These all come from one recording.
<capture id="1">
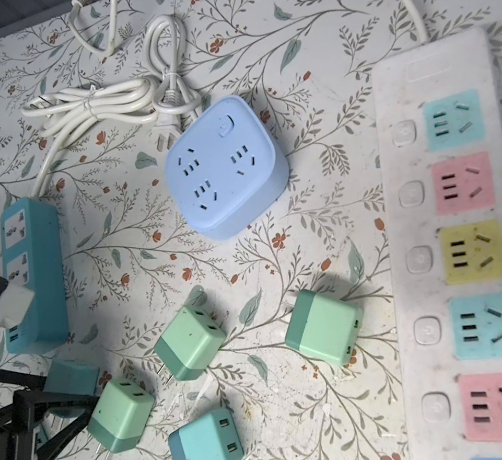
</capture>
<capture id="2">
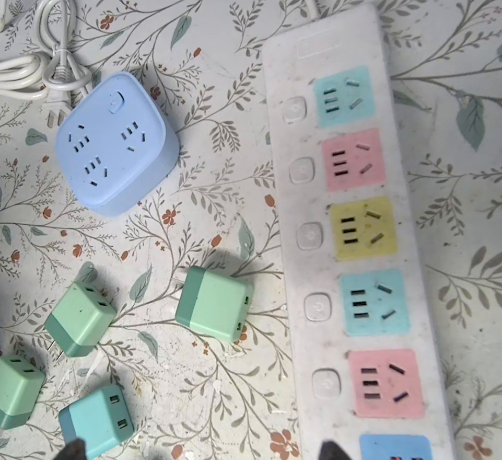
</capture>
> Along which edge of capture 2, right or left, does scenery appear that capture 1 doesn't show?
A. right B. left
A
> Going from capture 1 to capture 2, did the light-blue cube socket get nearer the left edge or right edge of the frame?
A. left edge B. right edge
A
